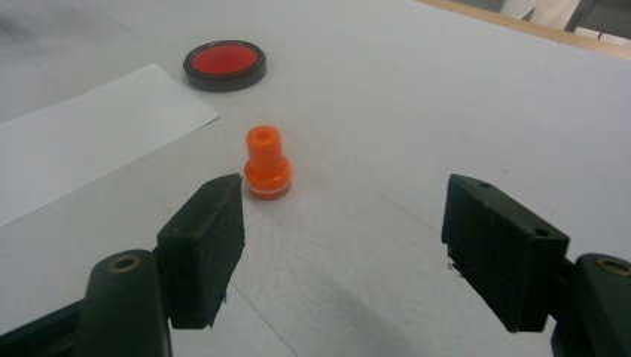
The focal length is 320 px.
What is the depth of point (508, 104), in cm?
25.1
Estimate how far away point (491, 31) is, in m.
0.346
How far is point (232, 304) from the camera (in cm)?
14.5
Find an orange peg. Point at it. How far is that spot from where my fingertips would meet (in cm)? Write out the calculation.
Where the fingertips would meet: at (340, 197), depth ≈ 11.2 cm
Orange peg: at (268, 167), depth ≈ 17.0 cm
Ahead = object depth − fingertip depth = 17.0 − 11.2 = 5.8 cm
Right of the fingertips ≈ -3.3 cm
Down from the fingertips ≈ -1.2 cm
Straight-line distance = √(ahead² + right² + down²) = √(5.8² + (-3.3)² + (-1.2)²) = 6.8 cm
